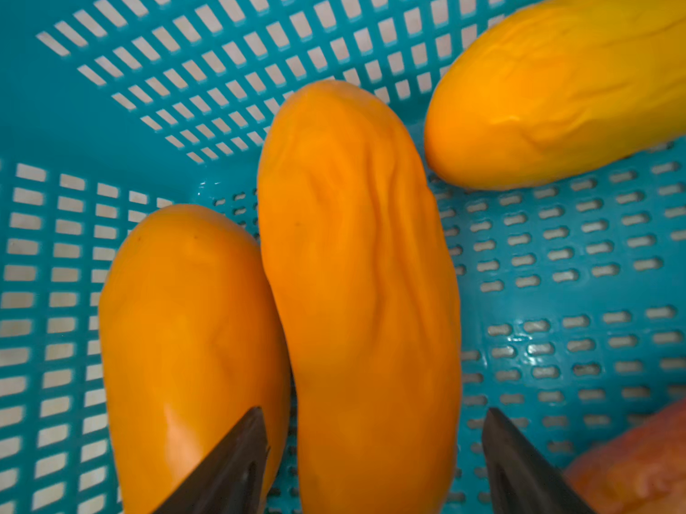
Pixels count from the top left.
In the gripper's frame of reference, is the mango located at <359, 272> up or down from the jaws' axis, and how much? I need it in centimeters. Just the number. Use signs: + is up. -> 4.7
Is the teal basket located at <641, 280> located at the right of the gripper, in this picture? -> yes
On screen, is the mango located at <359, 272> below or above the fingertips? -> above
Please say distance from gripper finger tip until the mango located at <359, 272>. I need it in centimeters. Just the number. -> 4.9
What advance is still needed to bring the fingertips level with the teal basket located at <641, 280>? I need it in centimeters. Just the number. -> 4.3
